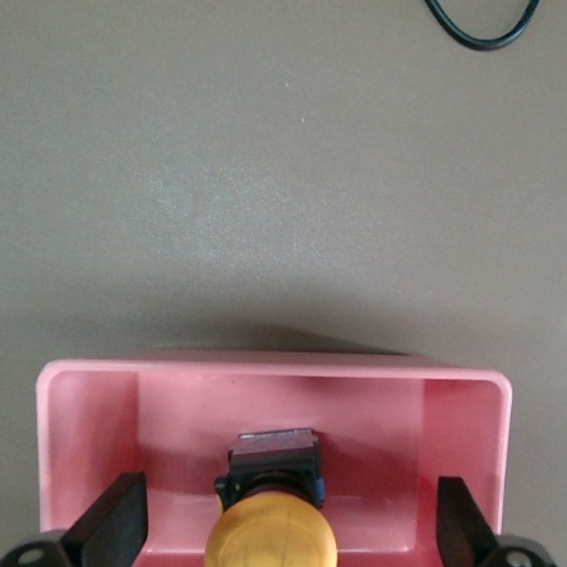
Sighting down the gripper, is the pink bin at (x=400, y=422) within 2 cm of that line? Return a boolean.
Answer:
False
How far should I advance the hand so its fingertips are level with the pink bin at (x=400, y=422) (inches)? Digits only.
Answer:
2
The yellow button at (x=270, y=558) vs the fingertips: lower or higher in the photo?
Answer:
Lower
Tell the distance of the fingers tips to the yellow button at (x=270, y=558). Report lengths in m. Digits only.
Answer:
0.03
